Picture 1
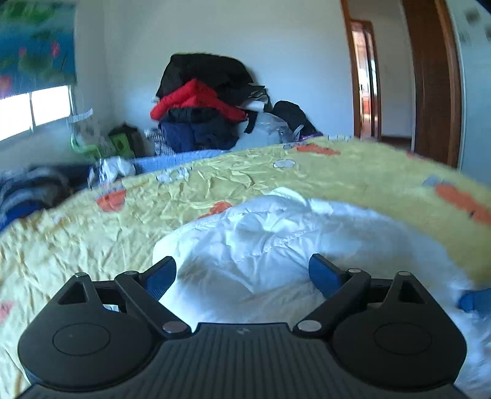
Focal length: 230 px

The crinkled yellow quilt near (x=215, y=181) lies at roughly 0.50 m from the camera.
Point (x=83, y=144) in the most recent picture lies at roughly 1.60 m from the camera.
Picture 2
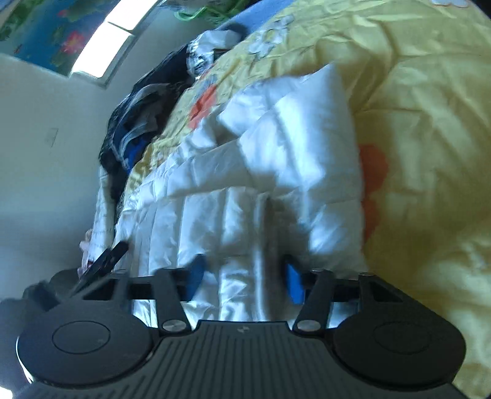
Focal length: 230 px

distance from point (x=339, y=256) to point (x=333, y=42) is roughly 0.24 m
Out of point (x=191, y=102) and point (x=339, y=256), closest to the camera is point (x=339, y=256).
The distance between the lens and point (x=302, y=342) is 0.05 m.
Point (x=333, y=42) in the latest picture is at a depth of 0.20 m.
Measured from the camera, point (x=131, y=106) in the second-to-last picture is 2.20 m away.
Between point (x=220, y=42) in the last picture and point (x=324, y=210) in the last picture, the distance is 0.57 m.
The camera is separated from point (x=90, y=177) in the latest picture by 1.73 m.
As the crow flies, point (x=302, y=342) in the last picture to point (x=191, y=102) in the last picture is 0.53 m.
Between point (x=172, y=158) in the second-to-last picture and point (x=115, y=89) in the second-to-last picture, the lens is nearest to point (x=172, y=158) in the second-to-last picture.
